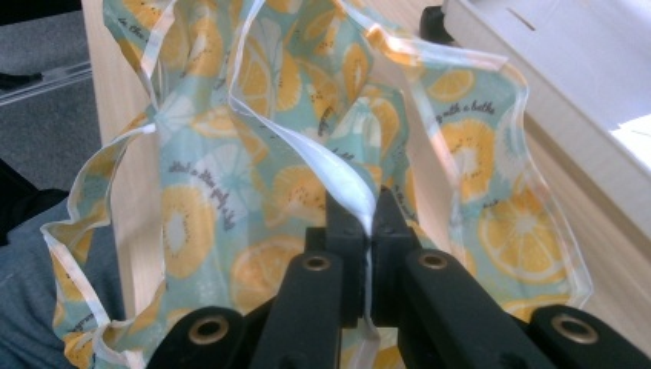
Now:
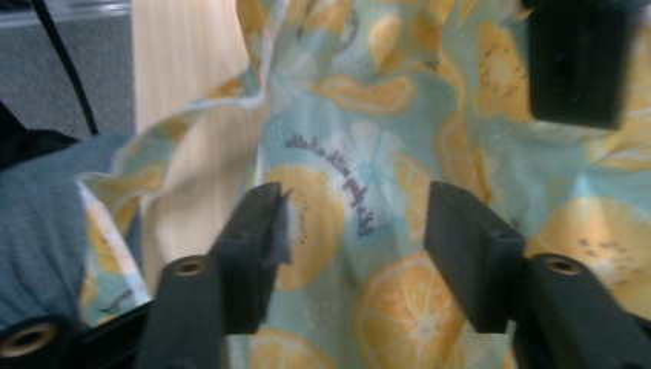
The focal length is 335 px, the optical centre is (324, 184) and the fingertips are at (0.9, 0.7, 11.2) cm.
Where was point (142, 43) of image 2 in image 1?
[102, 99]
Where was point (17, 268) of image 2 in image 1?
[29, 305]
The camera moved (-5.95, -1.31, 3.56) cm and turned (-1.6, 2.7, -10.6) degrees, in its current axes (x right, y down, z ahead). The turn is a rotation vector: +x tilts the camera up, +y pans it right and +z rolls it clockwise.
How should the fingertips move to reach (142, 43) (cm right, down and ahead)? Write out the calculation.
Match in image 1: (102, 99)
Lens distortion: small
Corrected for the turn = (102, 99) rotated by (1.6, -2.7, 10.6) degrees = (98, 43)
Shift in x = 98 - 142 = -44 px
Pixels from centre = 98 - 324 = -226 px
Depth = (focal length * move right - pixels from centre * move ahead) / shift = (335 * (-5.95) - (-226) * 3.56) / (-44) = (-1993.25 - (-804.56)) / (-44) = -1188.69 / (-44) = 27.0 cm
Right of the camera: about -14.9 cm
Down from the camera: about -11.4 cm
Offset = (right, down, depth) - fingertips = (-14.9, -11.4, 27.0) - (0.9, 0.7, 11.2) = (-15.8, -12.1, 15.8) cm
If I closed now, would that point be between the fingertips? no
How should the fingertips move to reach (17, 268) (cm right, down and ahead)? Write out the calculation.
Match in image 1: (29, 305)
Lens distortion: small
Corrected for the turn = (29, 305) rotated by (1.6, -2.7, 10.6) degrees = (-15, 240)
Shift in x = -15 - 17 = -32 px
Pixels from centre = -15 - 324 = -339 px
Depth = (focal length * move right - pixels from centre * move ahead) / shift = (335 * (-5.95) - (-339) * 3.56) / (-32) = (-1993.25 - (-1206.84)) / (-32) = -786.41 / (-32) = 24.6 cm
Right of the camera: about -22.8 cm
Down from the camera: about 6.3 cm
Offset = (right, down, depth) - fingertips = (-22.8, 6.3, 24.6) - (0.9, 0.7, 11.2) = (-23.7, 5.6, 13.4) cm
If I closed now, would that point be between the fingertips? no
